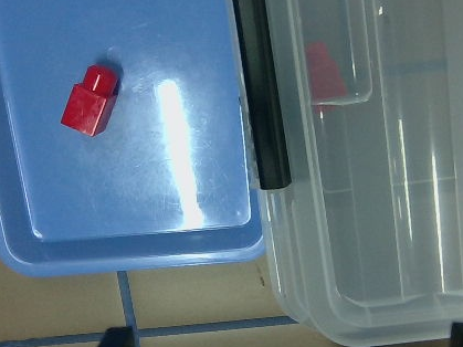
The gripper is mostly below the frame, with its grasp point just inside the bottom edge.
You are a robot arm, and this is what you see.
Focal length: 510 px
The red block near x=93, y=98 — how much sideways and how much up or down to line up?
0.146 meters to the left, 0.070 meters up
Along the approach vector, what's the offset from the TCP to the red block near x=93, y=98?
~0.281 meters
